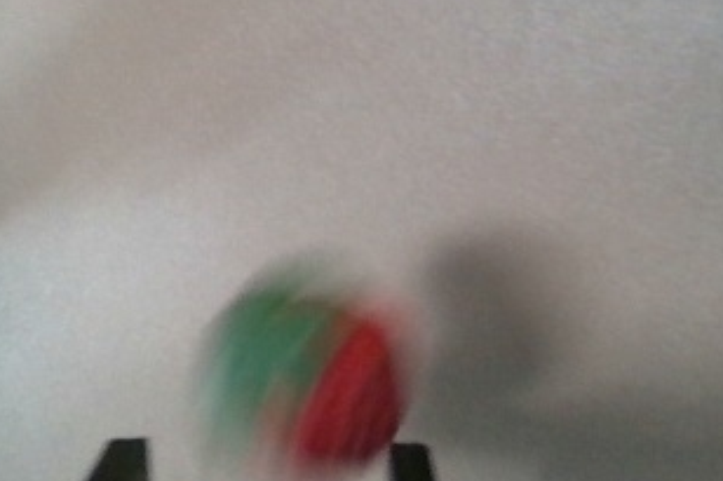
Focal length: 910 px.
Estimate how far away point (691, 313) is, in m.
0.15
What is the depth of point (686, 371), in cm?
15.0
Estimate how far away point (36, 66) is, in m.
0.24
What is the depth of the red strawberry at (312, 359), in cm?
15.8
